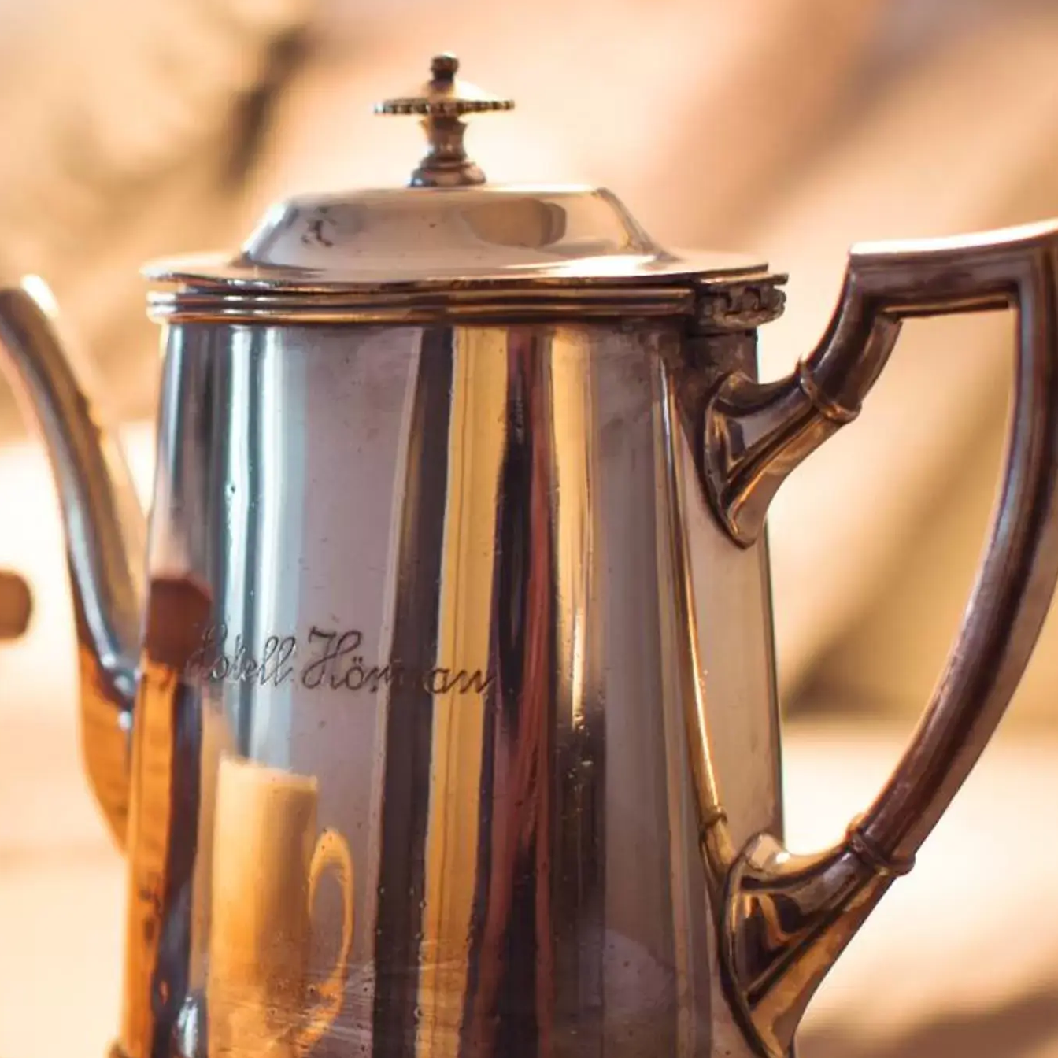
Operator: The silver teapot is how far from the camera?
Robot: 64.5 centimeters
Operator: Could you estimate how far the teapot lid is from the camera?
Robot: 65.3 centimeters
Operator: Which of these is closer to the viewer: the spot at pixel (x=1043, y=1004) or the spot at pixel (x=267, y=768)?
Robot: the spot at pixel (x=267, y=768)
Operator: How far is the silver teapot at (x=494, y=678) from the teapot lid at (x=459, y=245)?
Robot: 7.4 centimeters
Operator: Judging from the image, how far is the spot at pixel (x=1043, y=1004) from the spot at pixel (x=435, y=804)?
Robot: 29.0 centimeters
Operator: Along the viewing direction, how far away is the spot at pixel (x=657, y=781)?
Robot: 65.1 centimeters
